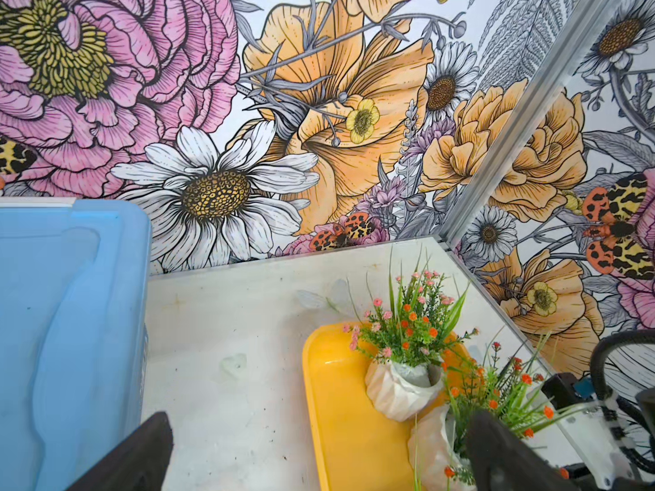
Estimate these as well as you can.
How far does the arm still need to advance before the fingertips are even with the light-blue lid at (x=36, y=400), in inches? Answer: 3.1 in along the approach axis.
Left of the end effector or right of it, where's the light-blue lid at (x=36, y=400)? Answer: left
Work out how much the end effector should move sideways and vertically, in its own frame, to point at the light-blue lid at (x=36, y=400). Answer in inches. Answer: Shift 7.6 in left and 3.3 in down.
